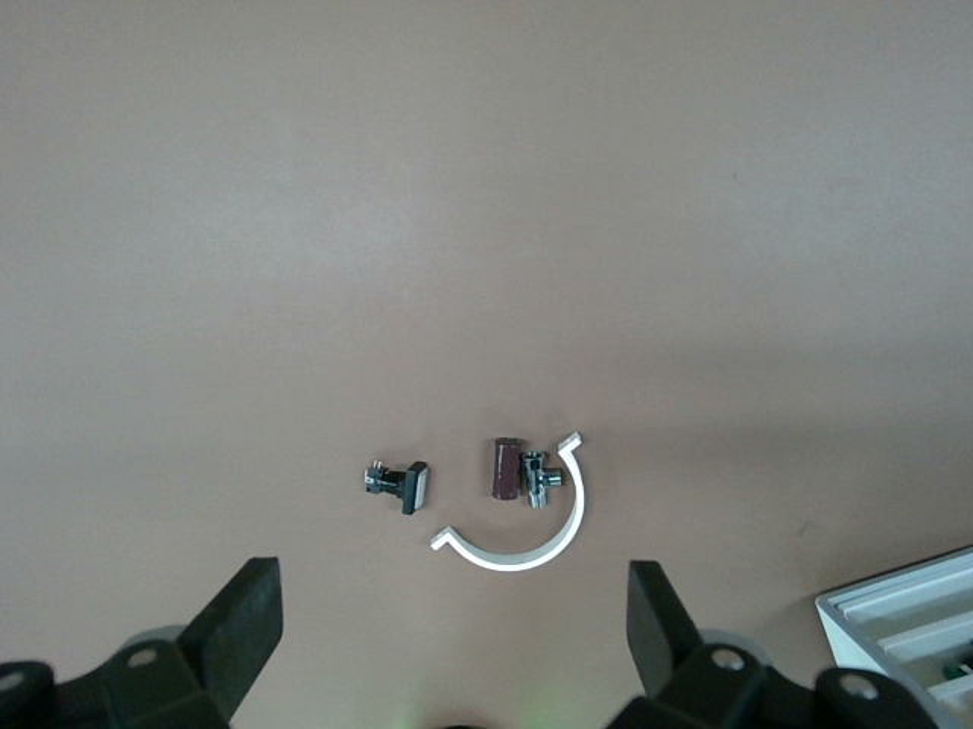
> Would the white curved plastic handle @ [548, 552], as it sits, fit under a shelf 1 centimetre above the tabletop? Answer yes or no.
no
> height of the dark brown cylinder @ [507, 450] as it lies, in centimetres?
It stands 2.6 centimetres high.
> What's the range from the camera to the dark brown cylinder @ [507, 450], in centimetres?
Approximately 61.0 centimetres.
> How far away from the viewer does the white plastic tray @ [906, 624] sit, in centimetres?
60.3 centimetres.
